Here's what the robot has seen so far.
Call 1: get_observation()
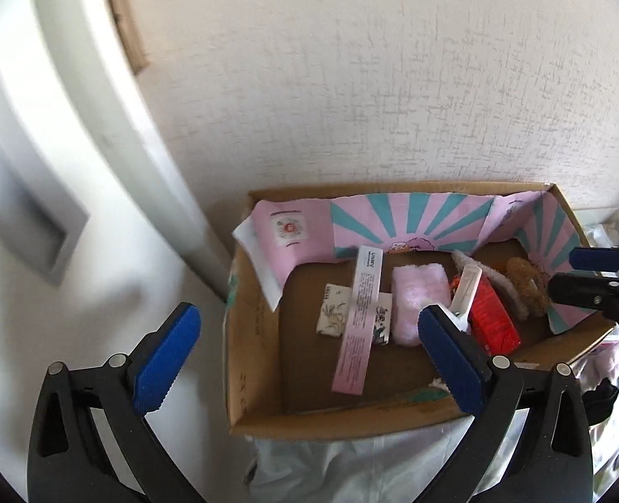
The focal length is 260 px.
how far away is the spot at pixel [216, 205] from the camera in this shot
I'd estimate 22.6 cm.
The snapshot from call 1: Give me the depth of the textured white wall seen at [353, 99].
The camera is 14.9 cm from the textured white wall seen at [353, 99].
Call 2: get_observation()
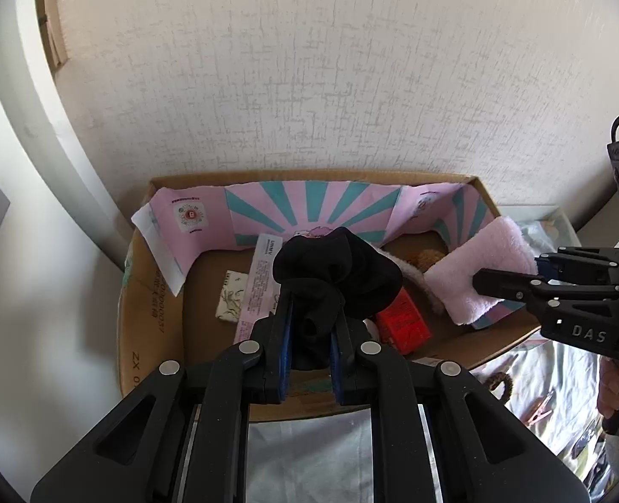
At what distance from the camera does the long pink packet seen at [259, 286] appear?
Roughly 21.9 cm.
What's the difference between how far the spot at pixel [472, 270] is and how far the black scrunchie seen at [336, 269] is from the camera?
By about 4.8 cm.
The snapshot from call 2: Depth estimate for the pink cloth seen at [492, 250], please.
15.5 cm, roughly.
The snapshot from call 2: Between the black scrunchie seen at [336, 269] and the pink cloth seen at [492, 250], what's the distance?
About 12.5 cm apart.
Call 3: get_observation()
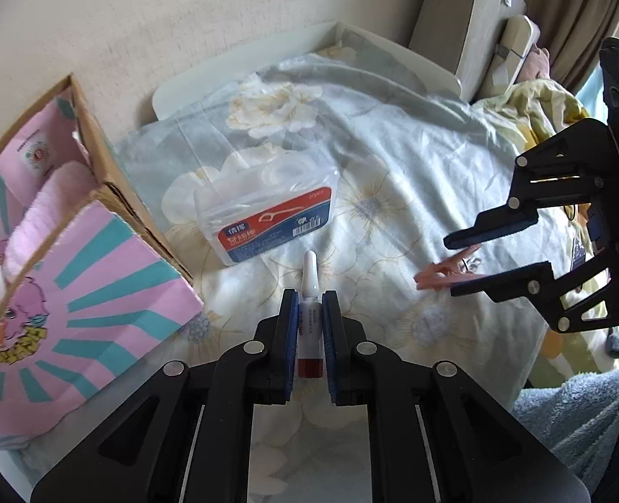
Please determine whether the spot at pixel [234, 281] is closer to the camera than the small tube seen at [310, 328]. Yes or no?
no
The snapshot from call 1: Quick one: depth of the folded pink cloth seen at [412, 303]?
Looks like 19.6 cm.
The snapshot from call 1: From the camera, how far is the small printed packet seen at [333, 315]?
21.2 cm or so.
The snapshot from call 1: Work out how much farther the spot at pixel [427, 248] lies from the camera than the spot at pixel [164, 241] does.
The spot at pixel [427, 248] is 4.2 cm farther back.
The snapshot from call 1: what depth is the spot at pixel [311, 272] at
Its depth is about 25.1 cm.
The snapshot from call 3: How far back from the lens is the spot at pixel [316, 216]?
It's about 16.5 cm away.
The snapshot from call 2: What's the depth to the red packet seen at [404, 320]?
I'd say 19.9 cm.
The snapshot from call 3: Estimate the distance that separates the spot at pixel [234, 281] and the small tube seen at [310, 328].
It comes to 7.5 cm.
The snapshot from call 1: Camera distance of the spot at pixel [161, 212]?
17.5 cm.
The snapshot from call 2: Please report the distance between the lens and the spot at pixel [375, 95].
That's 15.3 cm.
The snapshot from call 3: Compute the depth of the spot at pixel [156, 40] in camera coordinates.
16.9 cm, roughly.
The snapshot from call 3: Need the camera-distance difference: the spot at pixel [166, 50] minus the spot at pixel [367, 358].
The spot at pixel [166, 50] is farther by 11.3 cm.
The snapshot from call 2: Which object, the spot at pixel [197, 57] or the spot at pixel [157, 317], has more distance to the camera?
That would be the spot at pixel [157, 317].
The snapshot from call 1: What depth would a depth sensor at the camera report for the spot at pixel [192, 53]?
It's 11.4 cm away.
